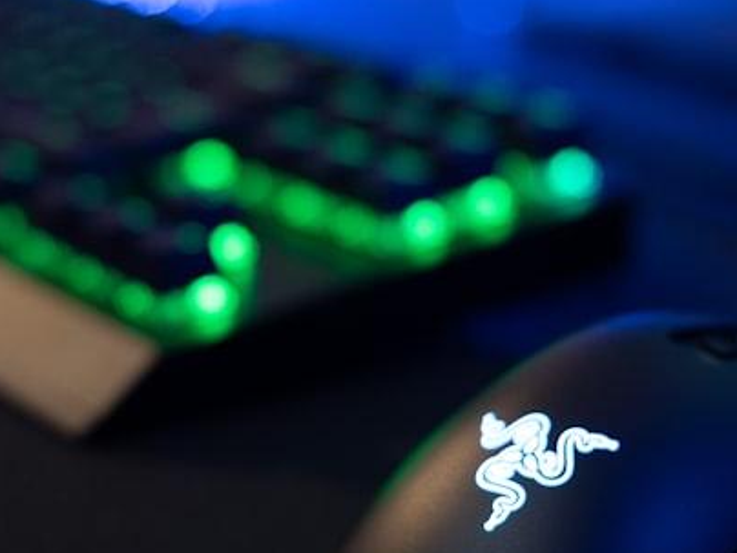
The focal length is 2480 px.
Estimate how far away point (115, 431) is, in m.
0.509
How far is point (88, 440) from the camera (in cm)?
50.8
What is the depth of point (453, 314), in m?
0.548
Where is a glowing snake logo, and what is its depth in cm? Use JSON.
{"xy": [529, 459], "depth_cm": 43.4}
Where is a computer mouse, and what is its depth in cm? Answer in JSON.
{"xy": [663, 528], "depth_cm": 42.0}
